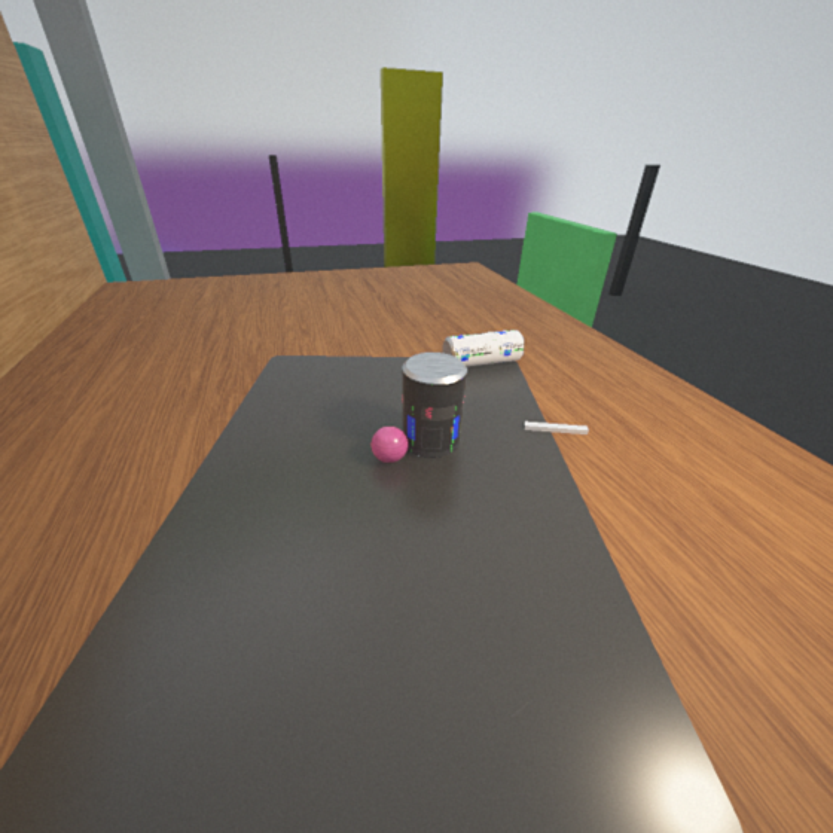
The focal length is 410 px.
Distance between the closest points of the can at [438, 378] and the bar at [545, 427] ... 0.095 m
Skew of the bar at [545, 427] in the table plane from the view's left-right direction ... 6°
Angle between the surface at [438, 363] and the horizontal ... 0°
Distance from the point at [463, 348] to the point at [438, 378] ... 0.246 m
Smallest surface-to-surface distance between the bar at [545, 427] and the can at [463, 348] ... 0.168 m
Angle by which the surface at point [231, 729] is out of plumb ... 90°
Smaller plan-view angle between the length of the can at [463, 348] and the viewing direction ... 72°
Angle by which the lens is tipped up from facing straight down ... 56°
